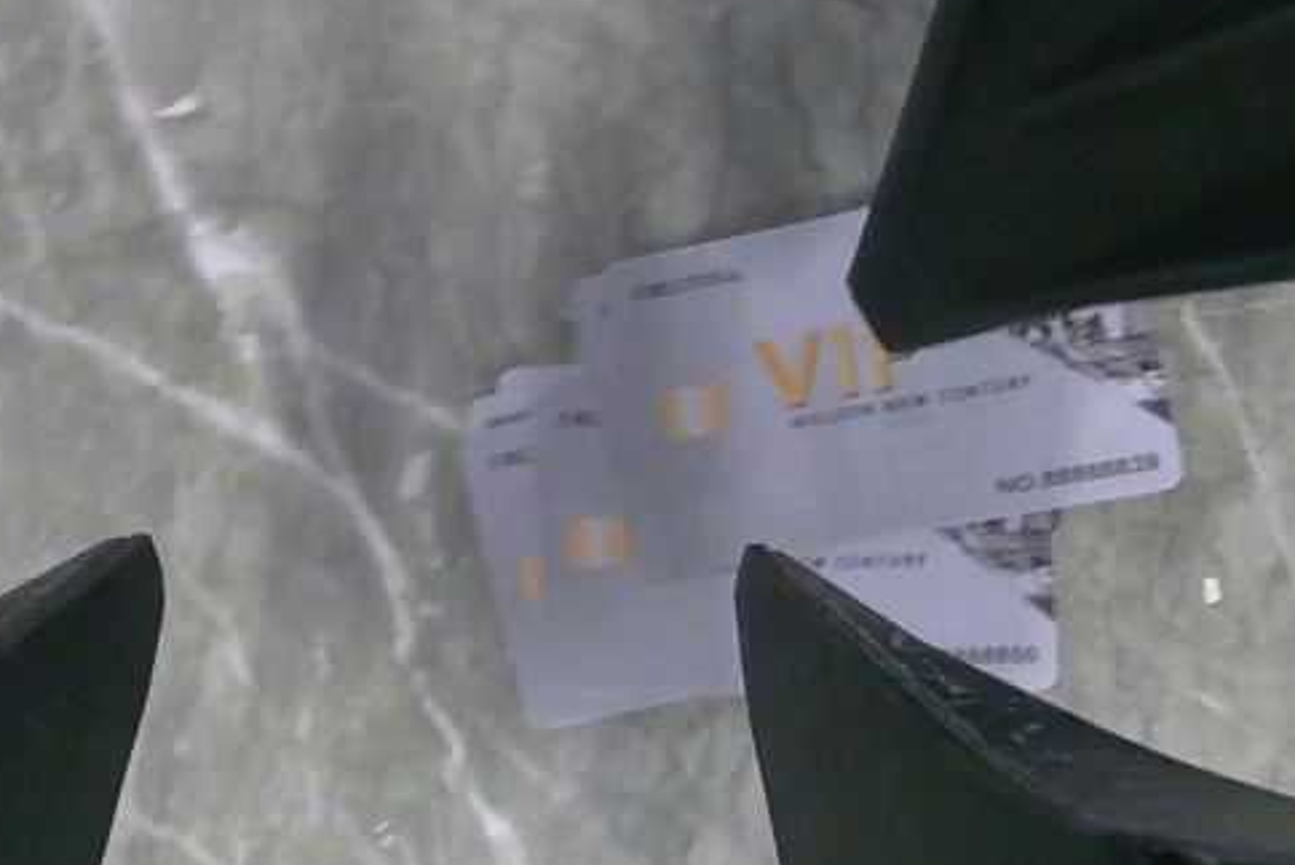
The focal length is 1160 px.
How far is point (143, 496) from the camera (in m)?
0.225
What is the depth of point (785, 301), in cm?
19.9
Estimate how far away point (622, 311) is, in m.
0.206
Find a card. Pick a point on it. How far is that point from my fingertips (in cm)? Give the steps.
Where the fingertips would meet: at (444, 571), depth ≈ 14.9 cm
Card: at (806, 440), depth ≈ 19.6 cm
Forward = object depth - fingertip depth = 19.6 - 14.9 = 4.7 cm
Right of the fingertips ≈ 6.0 cm
Down from the fingertips ≈ -1.7 cm
Straight-line distance = √(forward² + right² + down²) = √(4.7² + 6.0² + (-1.7)²) = 7.8 cm
